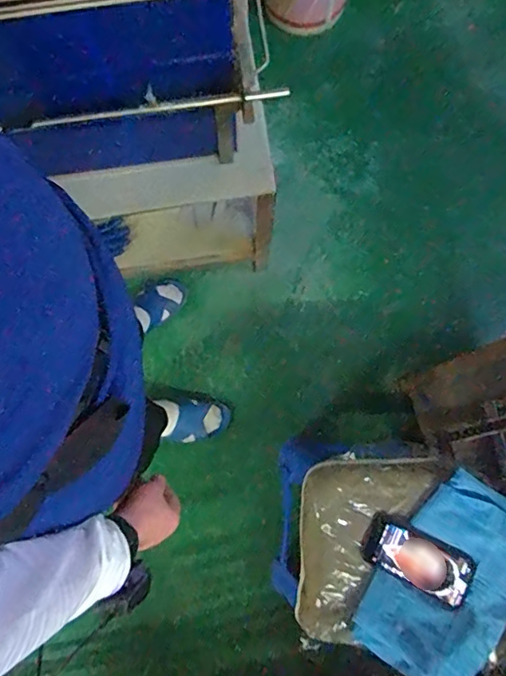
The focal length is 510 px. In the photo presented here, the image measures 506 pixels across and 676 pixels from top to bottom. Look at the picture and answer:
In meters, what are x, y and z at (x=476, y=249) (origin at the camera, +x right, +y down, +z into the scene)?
(0.643, -0.254, 1.467)

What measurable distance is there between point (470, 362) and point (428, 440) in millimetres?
245

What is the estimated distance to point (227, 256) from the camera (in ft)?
4.225

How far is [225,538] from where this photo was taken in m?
1.342

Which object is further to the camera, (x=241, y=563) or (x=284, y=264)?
(x=284, y=264)

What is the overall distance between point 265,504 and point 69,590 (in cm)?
96.5

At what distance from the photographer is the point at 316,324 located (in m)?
1.413

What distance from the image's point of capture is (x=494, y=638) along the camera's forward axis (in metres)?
0.785

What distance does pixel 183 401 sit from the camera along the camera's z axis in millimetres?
1327

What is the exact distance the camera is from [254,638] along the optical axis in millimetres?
1248

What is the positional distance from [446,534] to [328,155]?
1.114 metres

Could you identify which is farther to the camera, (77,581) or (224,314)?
(224,314)

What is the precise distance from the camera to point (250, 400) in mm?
1347

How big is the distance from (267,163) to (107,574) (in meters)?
0.724

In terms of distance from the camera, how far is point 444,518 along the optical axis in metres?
0.848

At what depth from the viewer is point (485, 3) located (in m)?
1.558

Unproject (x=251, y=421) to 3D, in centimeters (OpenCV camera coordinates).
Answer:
(-0.5, 21.9, 133.7)

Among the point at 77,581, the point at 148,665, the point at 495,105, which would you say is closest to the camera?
the point at 77,581

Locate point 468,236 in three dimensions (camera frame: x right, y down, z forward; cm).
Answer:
(63.3, -29.6, 149.4)

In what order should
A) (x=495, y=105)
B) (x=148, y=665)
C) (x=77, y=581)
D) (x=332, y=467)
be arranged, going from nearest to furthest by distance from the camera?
1. (x=77, y=581)
2. (x=332, y=467)
3. (x=148, y=665)
4. (x=495, y=105)

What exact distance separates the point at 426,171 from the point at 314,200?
366mm

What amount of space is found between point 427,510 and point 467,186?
1.062m
